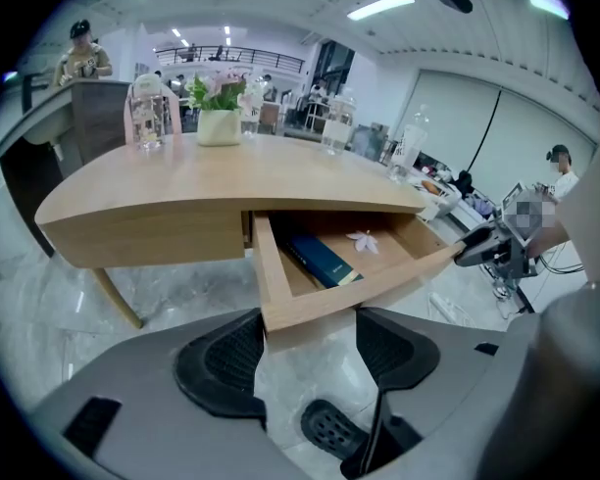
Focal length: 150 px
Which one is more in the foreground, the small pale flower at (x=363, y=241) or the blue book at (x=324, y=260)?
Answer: The blue book.
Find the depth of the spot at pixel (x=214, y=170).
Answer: 171 millimeters.
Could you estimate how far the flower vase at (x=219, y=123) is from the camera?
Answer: 238 millimeters.
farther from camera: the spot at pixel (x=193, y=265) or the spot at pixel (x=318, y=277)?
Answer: The spot at pixel (x=193, y=265).
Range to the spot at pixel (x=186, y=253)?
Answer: 185 millimeters.
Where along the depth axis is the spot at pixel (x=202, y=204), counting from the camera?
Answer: 126 millimeters.
